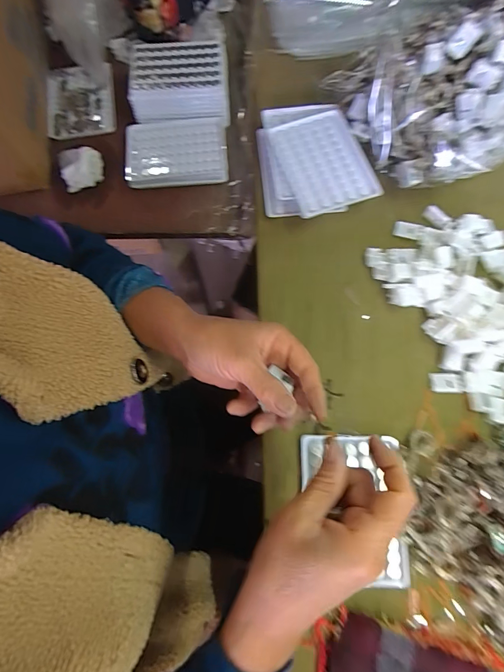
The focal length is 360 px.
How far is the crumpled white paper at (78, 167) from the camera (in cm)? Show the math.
Edges: (79, 147), (79, 192)
True size ≈ 6.1 cm
Size in pixels = 192 - 147 = 45 px
Distance from the camera = focal length · true size / size in pixels = 360 · 6.1 / 45 = 48.8 cm
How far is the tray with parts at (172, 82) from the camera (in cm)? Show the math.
Edges: (127, 82), (228, 82)
True size ≈ 13.7 cm
Size in pixels = 228 - 127 = 101 px
Distance from the camera = focal length · true size / size in pixels = 360 · 13.7 / 101 = 48.8 cm
